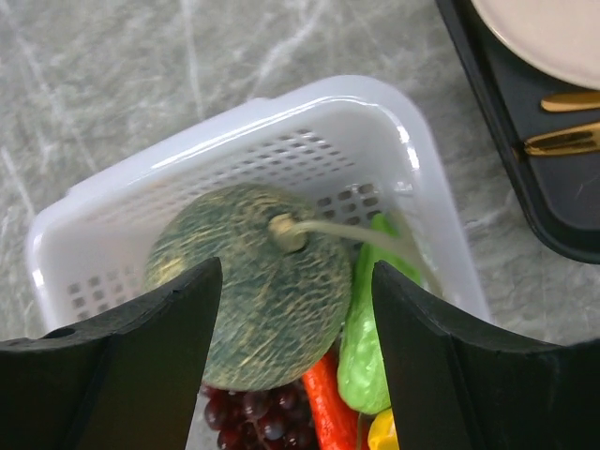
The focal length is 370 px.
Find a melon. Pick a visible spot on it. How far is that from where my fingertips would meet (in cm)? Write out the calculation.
Where the fingertips would meet: pixel (293, 268), depth ≈ 14.9 cm
Melon: pixel (284, 305), depth ≈ 17.1 cm
Ahead = object depth - fingertip depth = 17.1 - 14.9 = 2.2 cm
Right of the fingertips ≈ -0.5 cm
Down from the fingertips ≈ 2.0 cm
Distance = √(ahead² + right² + down²) = √(2.2² + (-0.5)² + 2.0²) = 3.0 cm
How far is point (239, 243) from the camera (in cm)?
17.5
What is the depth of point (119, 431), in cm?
7.5
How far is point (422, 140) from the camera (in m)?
0.141
